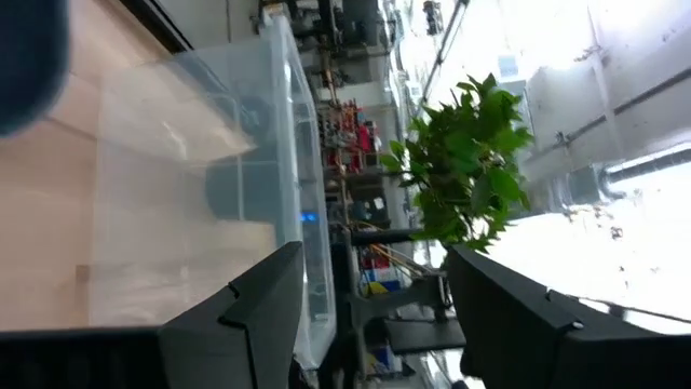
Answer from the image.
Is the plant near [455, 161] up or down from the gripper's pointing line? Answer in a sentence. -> In the tool frame, pointing straight at the plant near [455, 161] requires the gripper to move down.
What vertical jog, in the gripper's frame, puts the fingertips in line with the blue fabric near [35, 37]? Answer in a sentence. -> The TCP, moving up or down in gripper coordinates to center on the blue fabric near [35, 37], needs to go 7.2 cm up.
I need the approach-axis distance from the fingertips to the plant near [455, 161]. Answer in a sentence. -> Only counting the approach direction, the plant near [455, 161] is forward of the fingertip plane by 34.6 cm.
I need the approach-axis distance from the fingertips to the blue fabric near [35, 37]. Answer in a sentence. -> Only counting the approach direction, the blue fabric near [35, 37] is forward of the fingertip plane by 9.9 cm.
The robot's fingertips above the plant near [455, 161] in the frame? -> No.
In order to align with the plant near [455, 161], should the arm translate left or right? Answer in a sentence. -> To line up with the plant near [455, 161], the gripper must shift right.
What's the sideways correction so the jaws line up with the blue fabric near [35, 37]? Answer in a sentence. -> The left-right offset of the blue fabric near [35, 37] with respect to the end effector is 17.2 cm to the left.
